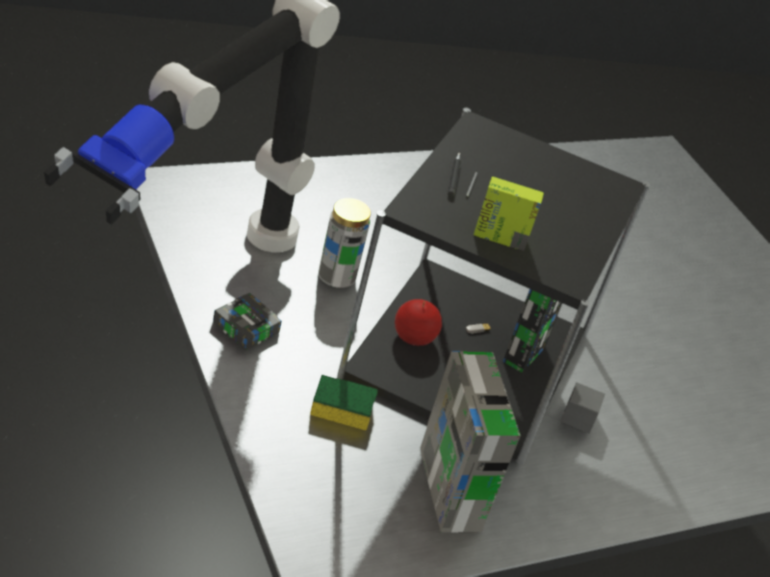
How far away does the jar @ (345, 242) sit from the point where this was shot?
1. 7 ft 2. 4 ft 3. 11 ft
1. 7 ft
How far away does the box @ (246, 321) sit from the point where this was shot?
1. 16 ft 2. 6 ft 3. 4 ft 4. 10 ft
2. 6 ft
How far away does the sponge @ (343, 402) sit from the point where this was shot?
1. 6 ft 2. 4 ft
1. 6 ft
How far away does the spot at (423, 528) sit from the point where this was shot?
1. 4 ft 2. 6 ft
2. 6 ft
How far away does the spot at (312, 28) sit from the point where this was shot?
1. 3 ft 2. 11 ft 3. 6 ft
3. 6 ft
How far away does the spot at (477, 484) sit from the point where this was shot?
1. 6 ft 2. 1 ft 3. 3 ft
1. 6 ft
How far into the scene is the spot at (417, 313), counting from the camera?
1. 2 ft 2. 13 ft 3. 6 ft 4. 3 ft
3. 6 ft
